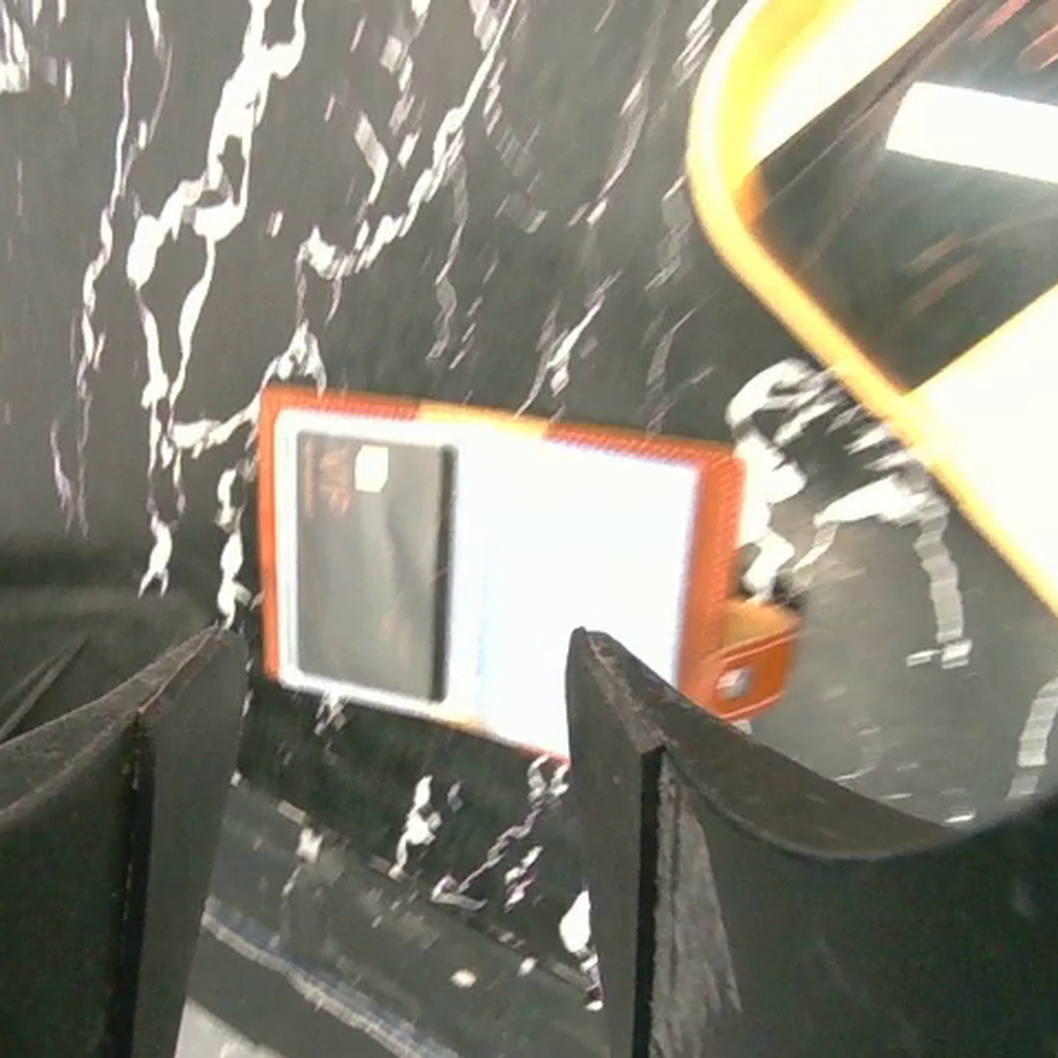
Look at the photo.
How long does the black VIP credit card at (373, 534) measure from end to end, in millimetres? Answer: I'd guess 81 mm.
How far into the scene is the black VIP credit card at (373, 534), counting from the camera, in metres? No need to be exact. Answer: Estimated at 0.30 m.
